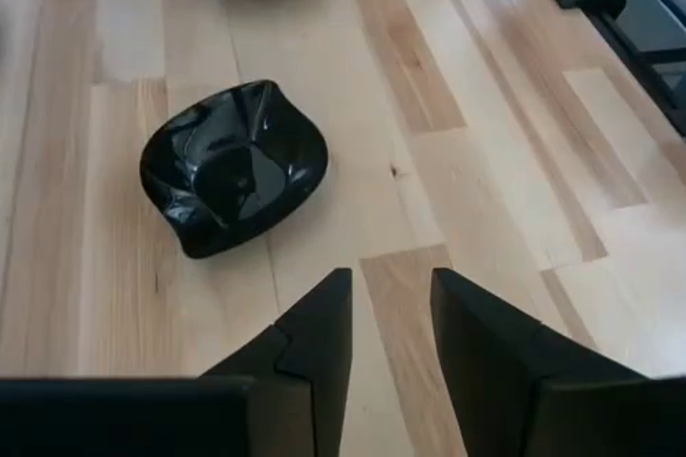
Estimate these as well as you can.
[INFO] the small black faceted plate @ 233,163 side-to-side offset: left by 7.1 centimetres
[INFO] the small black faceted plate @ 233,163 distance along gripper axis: 12.2 centimetres
